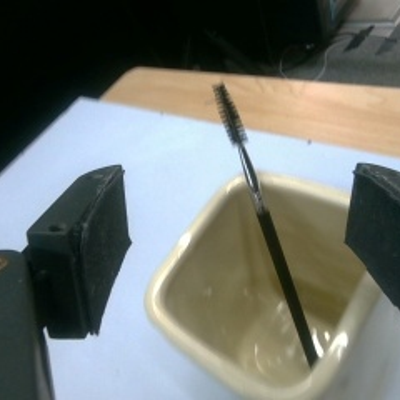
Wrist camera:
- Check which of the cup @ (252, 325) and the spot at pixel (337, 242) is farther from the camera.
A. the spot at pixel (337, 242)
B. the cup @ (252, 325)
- B.
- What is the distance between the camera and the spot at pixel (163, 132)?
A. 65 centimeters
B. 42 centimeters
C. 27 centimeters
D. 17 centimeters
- B.
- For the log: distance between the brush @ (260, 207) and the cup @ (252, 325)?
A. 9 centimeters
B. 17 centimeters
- A.
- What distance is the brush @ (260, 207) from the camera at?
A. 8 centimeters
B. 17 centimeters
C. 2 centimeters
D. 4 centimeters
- B.
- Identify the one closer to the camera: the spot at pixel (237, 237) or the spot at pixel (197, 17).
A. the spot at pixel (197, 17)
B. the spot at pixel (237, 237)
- B.
